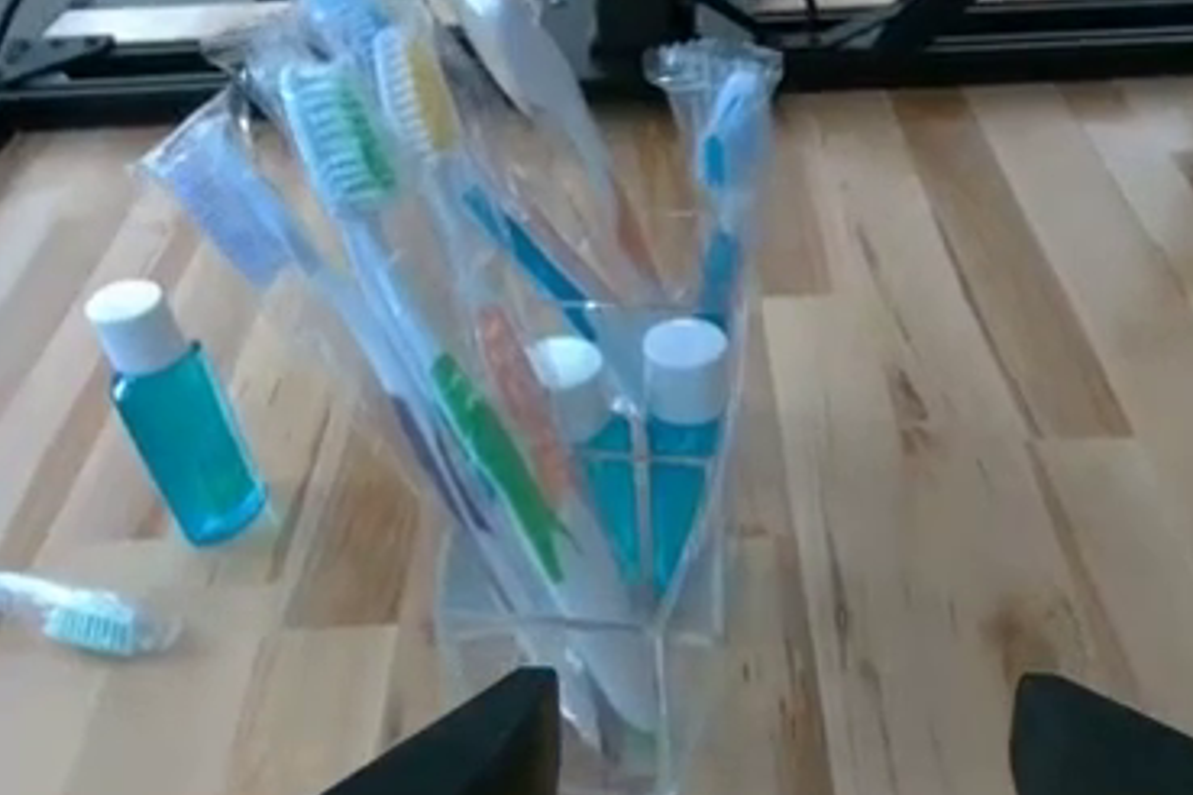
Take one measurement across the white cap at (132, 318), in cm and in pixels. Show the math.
Actual span ~ 3.0 cm
Opposite edges: (114, 281), (158, 371)
Span in pixels = sqrt((158 - 114)**2 + (371 - 281)**2) = 100 px
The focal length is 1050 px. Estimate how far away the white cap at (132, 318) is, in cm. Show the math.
Depth = focal length * actual span / span in pixels = 1050 * 3.0 / 100 = 31.5 cm
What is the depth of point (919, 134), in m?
0.566
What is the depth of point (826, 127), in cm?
57.5
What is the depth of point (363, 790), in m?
0.077
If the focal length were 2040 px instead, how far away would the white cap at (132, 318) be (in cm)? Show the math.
Depth = focal length * actual span / span in pixels = 2040 * 3.0 / 100 = 61.2 cm
